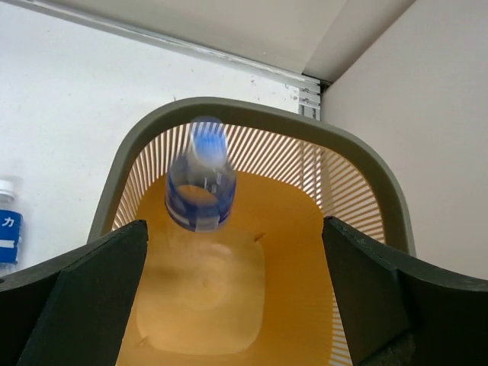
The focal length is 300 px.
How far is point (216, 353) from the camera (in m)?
0.45
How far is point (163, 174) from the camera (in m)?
0.29
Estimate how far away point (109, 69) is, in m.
0.57
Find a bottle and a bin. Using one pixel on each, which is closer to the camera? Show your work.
Bottle: pixel (200, 181), depth ≈ 26.4 cm
Bin: pixel (241, 295), depth ≈ 48.4 cm
Comparison: 26.4 < 48.4
Answer: bottle
